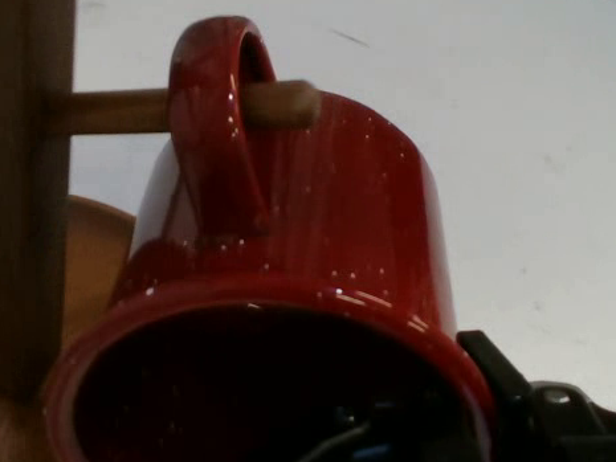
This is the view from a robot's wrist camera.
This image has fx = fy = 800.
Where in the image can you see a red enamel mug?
[331, 217]
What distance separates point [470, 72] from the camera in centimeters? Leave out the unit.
47.3
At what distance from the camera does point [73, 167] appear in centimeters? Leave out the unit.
35.4
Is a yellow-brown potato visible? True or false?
False
